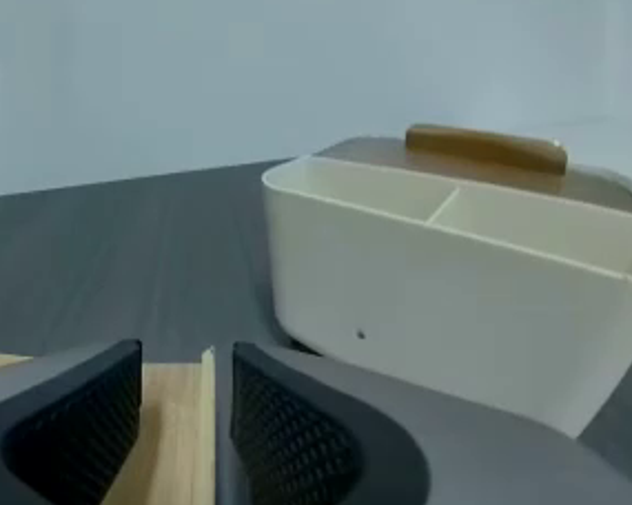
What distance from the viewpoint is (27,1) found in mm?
360

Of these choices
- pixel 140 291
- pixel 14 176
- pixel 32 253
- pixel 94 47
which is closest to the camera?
pixel 140 291

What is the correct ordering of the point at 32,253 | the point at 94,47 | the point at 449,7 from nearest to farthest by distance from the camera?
the point at 32,253 → the point at 94,47 → the point at 449,7

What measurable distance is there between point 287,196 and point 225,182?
43.2 cm

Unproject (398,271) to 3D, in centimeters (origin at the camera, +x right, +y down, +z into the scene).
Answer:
(3.5, 0.8, 15.2)

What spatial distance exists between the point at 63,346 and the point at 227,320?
13.7 cm

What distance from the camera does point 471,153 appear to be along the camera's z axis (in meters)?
0.222

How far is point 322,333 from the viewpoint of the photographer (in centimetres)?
20.0

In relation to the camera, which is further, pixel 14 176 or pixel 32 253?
pixel 14 176

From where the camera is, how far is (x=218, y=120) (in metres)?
0.604

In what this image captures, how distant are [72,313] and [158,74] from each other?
1.593 feet

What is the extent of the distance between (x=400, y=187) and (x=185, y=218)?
0.336m

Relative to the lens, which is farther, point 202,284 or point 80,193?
point 80,193

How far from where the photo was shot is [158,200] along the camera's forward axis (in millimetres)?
498

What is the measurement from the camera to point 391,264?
0.501 ft

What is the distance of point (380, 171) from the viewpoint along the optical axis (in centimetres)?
19.9

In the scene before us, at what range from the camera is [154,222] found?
0.430m

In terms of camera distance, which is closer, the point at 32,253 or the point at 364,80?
the point at 32,253

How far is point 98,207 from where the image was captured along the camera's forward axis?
18.77 inches

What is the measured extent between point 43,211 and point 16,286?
25.7 cm

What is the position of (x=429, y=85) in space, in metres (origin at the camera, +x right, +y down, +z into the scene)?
(0.265, -0.348, 0.708)

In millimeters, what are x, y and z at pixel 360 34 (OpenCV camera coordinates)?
(113, -423, 611)

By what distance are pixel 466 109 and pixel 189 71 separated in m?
0.628
